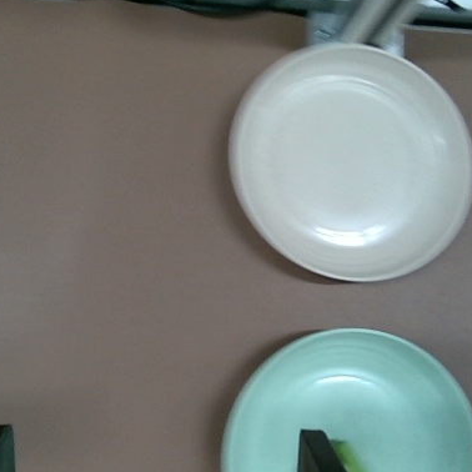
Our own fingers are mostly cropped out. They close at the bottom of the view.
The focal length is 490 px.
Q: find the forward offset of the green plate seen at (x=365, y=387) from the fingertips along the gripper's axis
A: Looks like 21.2 cm.
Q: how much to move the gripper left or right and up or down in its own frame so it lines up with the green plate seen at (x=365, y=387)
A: Move 15.0 cm to the right and 5.0 cm down.
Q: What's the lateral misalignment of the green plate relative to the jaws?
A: Should be 15.0 cm to the right.
